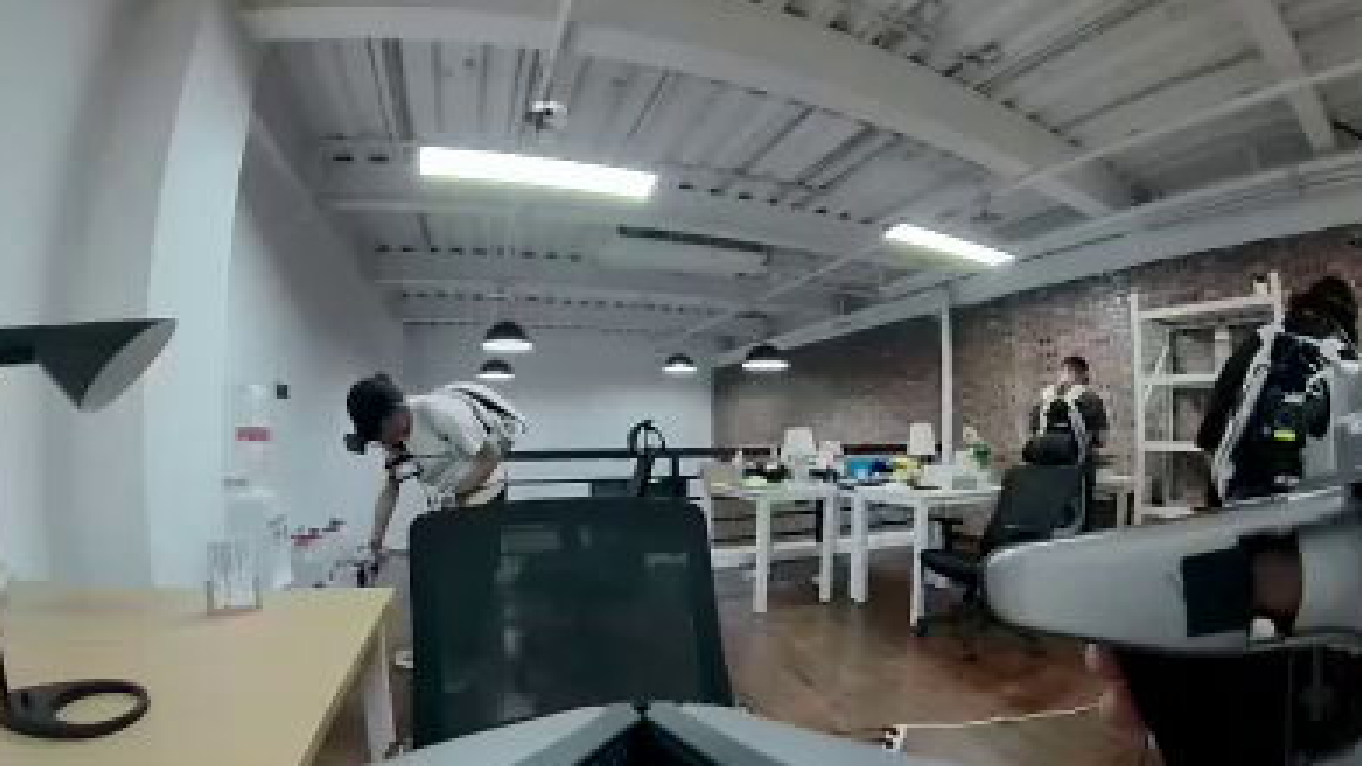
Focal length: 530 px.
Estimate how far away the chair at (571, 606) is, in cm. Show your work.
Real span ≈ 47.7 cm
Edges: (410, 627), (712, 588)
Span in the image = √((712 - 410)² + (627 - 588)²) = 305 px
Distance = focal length · real span / span in the image = 530 · 47.7 / 305 = 82.9 cm
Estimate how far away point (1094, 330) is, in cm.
347.4
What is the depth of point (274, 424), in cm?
269.0
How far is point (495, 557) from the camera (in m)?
0.806
